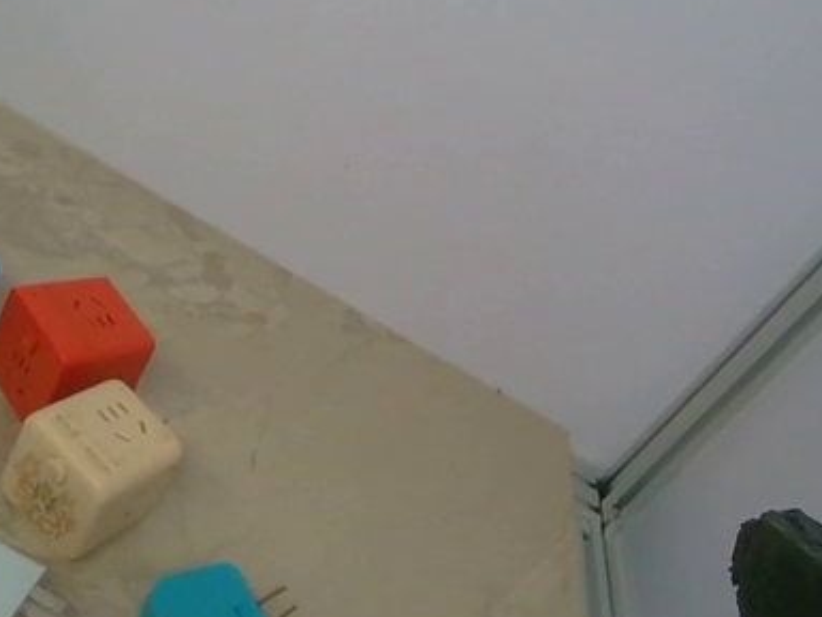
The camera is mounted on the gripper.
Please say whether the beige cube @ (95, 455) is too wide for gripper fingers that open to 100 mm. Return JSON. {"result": false}
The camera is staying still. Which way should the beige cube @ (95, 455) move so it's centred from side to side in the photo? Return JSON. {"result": "right"}
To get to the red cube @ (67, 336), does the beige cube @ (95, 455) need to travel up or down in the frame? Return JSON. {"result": "up"}
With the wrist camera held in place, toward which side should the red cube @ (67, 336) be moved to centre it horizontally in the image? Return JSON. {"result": "right"}
